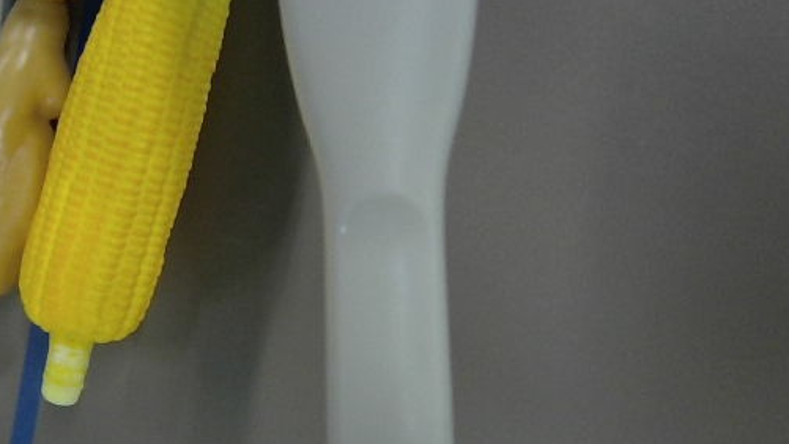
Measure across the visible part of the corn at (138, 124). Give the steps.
Real size ≈ 4.7 cm
Edges: (64, 104), (196, 140)
Size in pixels = sqrt((196 - 64)^2 + (140 - 104)^2) = 137 px
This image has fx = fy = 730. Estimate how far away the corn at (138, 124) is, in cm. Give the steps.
Distance from the camera = focal length * real size / size in pixels = 730 * 4.7 / 137 = 25.0 cm
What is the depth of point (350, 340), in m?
0.131
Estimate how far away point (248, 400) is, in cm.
30.2
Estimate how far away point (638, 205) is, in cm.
27.5
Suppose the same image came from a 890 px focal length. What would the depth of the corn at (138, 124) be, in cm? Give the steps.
Distance from the camera = focal length * real size / size in pixels = 890 * 4.7 / 137 = 30.5 cm
